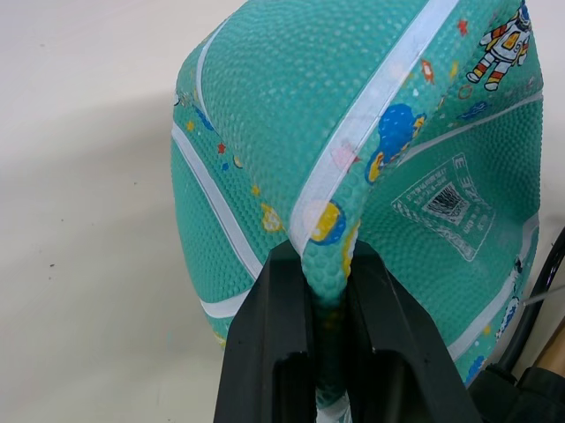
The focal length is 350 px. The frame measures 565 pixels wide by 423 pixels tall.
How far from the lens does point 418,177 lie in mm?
151

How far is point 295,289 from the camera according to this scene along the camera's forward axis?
0.07 meters

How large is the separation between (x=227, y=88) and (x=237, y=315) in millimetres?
64

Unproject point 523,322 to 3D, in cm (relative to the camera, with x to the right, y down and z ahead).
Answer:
(15.5, 7.2, 22.0)

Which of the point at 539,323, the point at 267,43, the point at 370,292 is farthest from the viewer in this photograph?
the point at 539,323

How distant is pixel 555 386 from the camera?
0.18 m

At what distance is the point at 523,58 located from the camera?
140mm

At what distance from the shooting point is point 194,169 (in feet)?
0.44

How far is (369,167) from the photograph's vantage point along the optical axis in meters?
0.07

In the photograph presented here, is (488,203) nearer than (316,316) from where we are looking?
No

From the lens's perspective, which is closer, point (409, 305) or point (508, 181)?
point (409, 305)

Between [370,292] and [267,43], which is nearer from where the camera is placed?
[370,292]

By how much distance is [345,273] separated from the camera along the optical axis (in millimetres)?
68

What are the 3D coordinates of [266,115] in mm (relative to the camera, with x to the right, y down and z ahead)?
(-4, -24, 84)

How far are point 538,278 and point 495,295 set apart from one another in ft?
0.47

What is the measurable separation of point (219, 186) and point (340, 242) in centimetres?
6.6

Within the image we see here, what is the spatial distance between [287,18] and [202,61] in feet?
0.11

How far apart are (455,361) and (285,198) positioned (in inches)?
3.52

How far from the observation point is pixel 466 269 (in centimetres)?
12.7

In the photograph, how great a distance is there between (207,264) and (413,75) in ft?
0.30

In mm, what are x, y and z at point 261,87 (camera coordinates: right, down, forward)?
(-5, -32, 88)

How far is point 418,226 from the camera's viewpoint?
0.428 ft

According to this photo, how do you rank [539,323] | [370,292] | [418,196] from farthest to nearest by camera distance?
[539,323]
[418,196]
[370,292]
